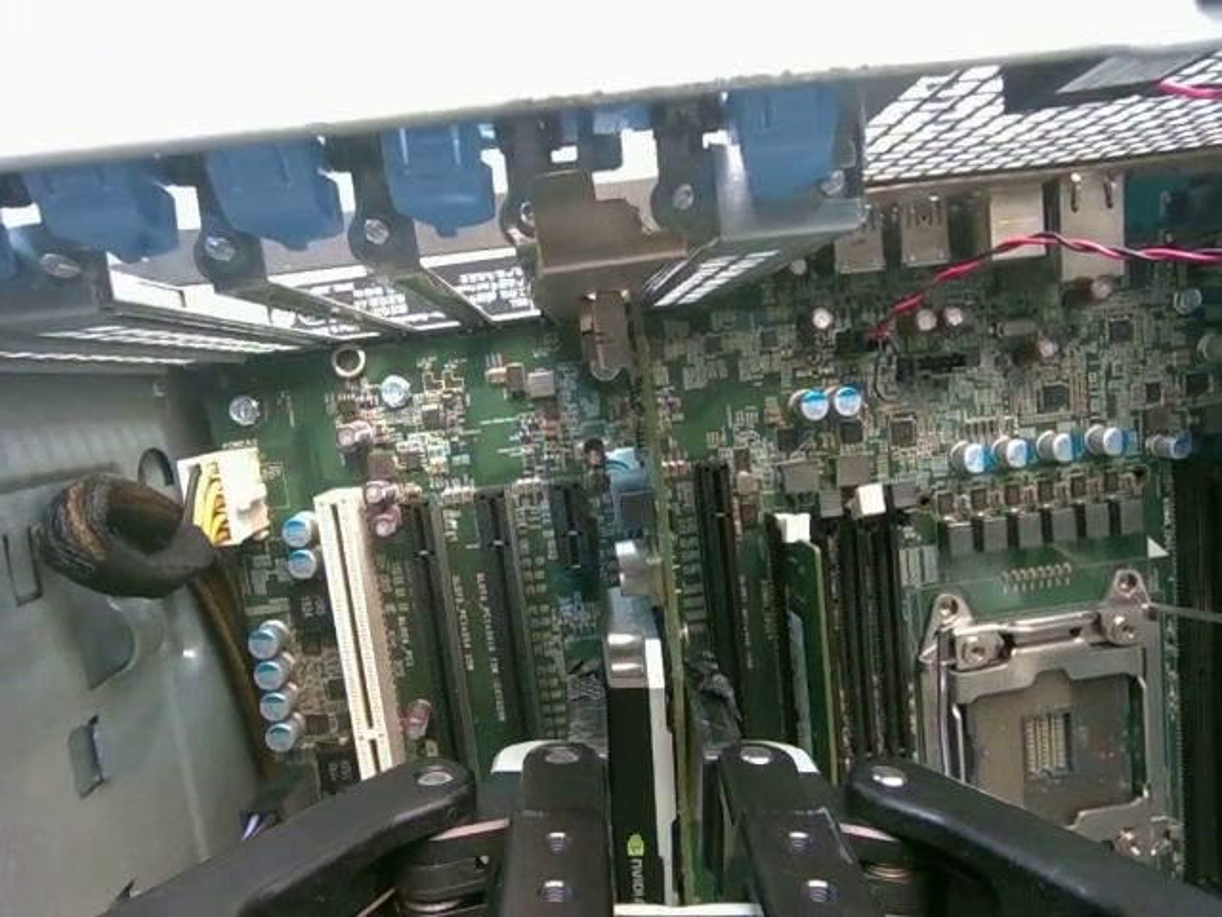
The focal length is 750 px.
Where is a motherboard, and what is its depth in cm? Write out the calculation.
Position in the image: (892, 543)
Opposite edges: (273, 526), (1176, 544)
Span in the image = √((1176 - 273)² + (544 - 526)²) = 903 px
True span ≈ 26.6 cm
Depth = focal length · true span / span in the image = 750 · 26.6 / 903 = 22.1 cm
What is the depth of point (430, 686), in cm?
21.8
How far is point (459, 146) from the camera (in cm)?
8.7
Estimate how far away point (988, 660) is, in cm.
22.1
